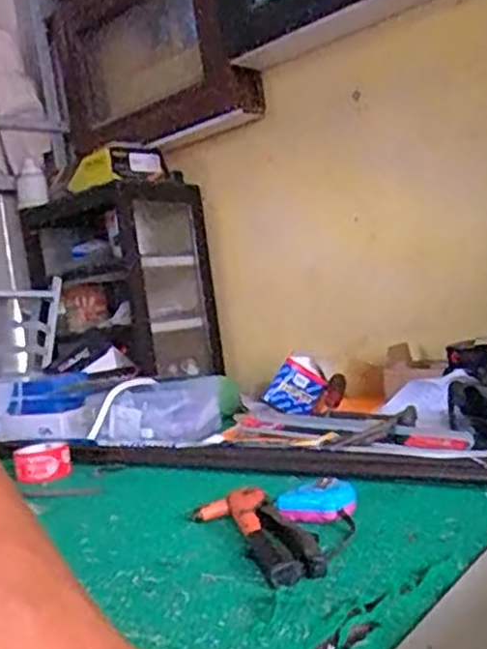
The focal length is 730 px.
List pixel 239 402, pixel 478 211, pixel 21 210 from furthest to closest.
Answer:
pixel 21 210 > pixel 239 402 > pixel 478 211

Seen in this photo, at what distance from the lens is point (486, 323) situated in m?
1.265

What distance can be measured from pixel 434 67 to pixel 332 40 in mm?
204

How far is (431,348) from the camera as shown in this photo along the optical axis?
4.361ft

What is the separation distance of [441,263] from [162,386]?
0.556 m

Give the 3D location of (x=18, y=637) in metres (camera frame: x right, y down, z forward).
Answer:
(-0.089, 0.124, 0.293)

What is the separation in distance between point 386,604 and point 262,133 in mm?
1127

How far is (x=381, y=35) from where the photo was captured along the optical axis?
45.46 inches

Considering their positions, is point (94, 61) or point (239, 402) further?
point (94, 61)

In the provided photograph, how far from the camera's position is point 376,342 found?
1.412 metres

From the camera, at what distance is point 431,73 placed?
45.26 inches

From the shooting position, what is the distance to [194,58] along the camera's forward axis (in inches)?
61.47

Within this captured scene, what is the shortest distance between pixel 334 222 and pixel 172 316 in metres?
0.387

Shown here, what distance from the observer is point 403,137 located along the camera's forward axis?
1265mm

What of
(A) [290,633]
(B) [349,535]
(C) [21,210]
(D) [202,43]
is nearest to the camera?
(A) [290,633]

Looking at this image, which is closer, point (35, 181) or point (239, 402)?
point (239, 402)

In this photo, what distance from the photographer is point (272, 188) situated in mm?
1530

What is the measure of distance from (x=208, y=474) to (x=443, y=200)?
2.120 feet

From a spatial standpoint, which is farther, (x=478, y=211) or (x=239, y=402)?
(x=239, y=402)

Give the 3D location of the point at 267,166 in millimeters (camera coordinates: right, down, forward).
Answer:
(50, -321, 1514)

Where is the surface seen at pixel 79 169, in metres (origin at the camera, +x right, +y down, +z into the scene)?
(-0.341, -0.323, 1.582)

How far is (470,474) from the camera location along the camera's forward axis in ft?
2.562

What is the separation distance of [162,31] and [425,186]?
709mm
